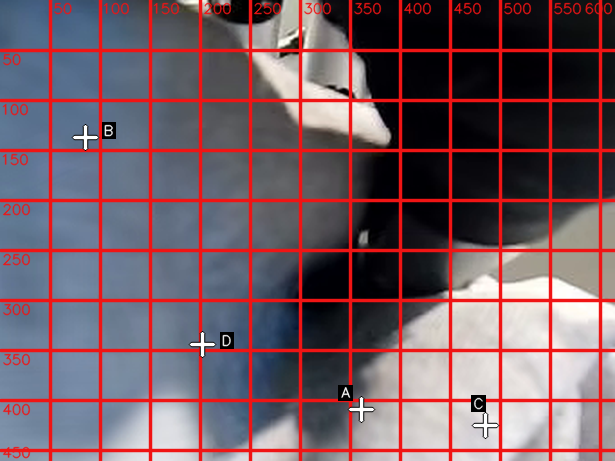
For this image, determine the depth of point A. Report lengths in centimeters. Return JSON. {"value_cm": 8.2}
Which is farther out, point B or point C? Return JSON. {"value": "point C"}
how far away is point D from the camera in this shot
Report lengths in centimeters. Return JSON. {"value_cm": 7.1}
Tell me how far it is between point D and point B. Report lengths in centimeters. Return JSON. {"value_cm": 3.0}
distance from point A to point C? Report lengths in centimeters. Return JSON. {"value_cm": 1.8}
